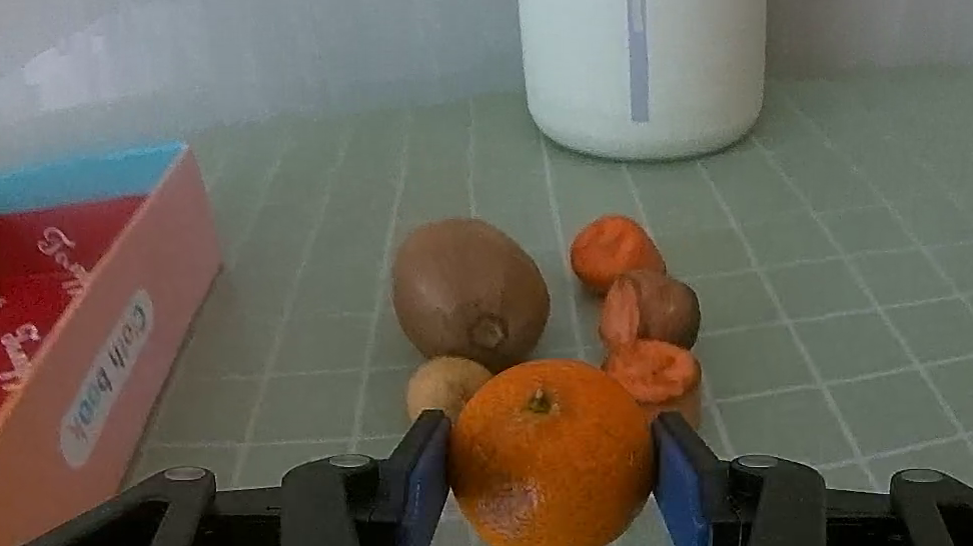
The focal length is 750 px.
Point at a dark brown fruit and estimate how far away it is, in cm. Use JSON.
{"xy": [466, 291], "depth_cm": 22.0}
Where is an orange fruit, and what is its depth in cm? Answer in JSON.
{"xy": [551, 449], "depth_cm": 12.0}
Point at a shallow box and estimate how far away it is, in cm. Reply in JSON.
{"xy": [33, 300], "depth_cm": 29.1}
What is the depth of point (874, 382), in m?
0.222
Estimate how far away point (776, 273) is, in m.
0.279
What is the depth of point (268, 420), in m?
0.228
